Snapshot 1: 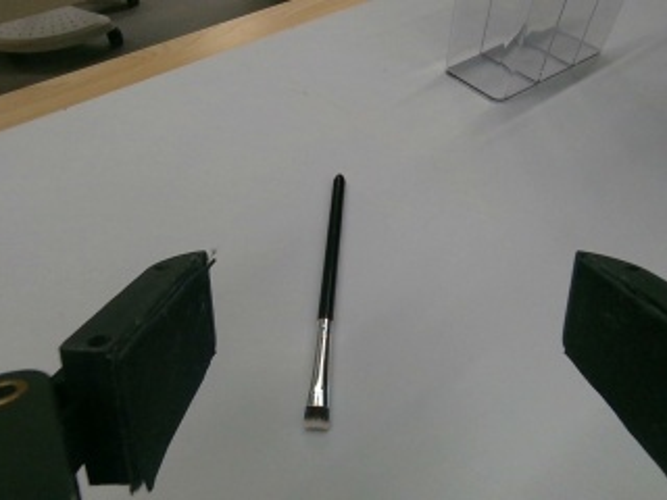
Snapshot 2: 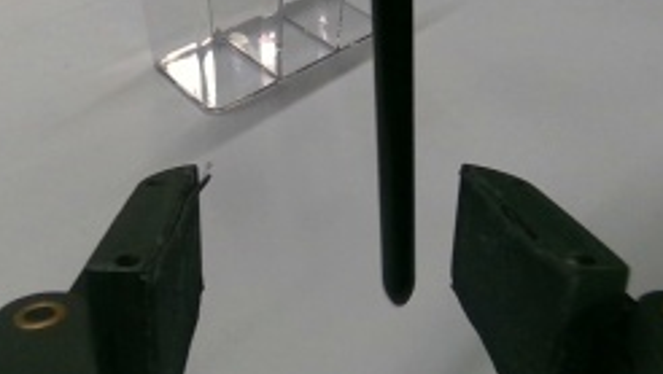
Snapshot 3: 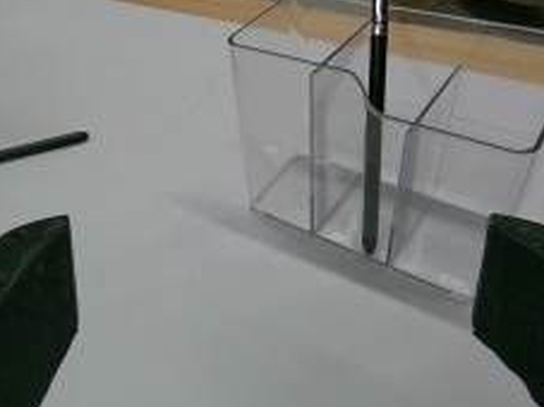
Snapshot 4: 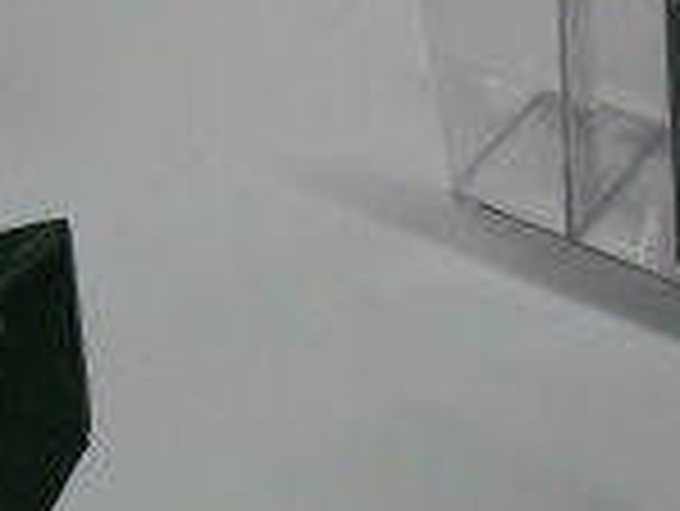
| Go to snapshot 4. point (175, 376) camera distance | 26.2 cm. |
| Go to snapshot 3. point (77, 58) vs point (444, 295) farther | Point (77, 58). |
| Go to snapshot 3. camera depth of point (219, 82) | 39.4 cm. |
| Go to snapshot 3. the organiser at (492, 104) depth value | 23.6 cm. |
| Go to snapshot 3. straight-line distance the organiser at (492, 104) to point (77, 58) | 34.7 cm. |
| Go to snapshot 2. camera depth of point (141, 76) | 29.9 cm. |
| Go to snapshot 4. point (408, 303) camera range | 26.4 cm. |
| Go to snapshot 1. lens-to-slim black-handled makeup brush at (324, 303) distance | 21.6 cm. |
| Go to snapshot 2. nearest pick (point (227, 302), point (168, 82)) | Point (227, 302). |
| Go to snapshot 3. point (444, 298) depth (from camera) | 24.2 cm. |
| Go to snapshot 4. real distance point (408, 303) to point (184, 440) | 6.6 cm. |
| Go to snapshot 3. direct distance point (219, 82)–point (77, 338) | 22.8 cm. |
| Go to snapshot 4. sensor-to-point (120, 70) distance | 36.8 cm. |
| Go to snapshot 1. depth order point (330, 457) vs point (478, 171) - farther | Point (478, 171). |
